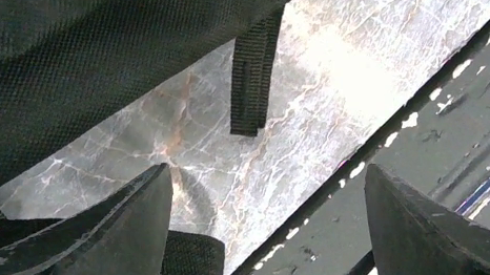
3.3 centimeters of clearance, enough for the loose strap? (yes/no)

Yes

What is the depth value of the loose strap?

17.9 centimeters

